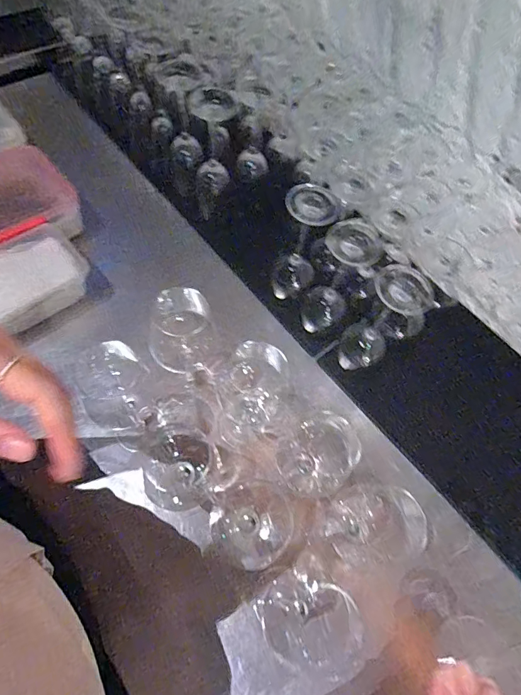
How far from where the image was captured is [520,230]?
2.068ft

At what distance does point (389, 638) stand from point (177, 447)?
1.205 ft

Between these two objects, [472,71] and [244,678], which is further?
[472,71]

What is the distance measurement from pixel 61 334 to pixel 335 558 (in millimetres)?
518

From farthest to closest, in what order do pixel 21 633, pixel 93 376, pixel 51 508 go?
pixel 93 376, pixel 51 508, pixel 21 633

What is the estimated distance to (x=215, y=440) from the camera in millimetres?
591

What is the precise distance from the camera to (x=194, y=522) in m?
0.538

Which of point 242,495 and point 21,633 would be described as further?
point 242,495

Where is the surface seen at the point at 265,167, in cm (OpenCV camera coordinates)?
(0.8, -32.3, 71.5)

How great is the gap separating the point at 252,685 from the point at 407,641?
7.83 inches

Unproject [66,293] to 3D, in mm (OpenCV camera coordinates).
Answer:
(-295, -82, 605)

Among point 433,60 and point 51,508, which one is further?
point 433,60

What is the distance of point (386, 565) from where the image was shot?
1.767ft

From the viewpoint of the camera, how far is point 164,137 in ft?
2.373

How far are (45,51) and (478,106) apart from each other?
0.877 metres

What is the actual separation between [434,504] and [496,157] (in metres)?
0.523

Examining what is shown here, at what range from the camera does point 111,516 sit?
530 millimetres

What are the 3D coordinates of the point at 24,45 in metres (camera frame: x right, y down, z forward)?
(-0.513, -0.656, 0.866)

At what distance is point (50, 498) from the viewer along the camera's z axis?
519mm

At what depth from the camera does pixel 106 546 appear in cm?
51.8

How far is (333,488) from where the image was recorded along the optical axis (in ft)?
1.881

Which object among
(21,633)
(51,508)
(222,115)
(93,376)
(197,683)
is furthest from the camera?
(222,115)

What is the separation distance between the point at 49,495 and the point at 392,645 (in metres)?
0.475
